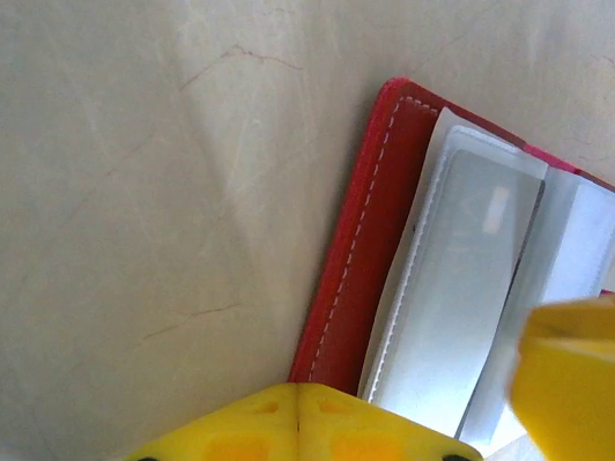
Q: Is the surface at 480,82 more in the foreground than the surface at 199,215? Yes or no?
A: no
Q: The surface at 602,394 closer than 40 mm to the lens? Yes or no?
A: no
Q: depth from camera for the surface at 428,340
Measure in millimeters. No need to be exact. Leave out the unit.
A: 99
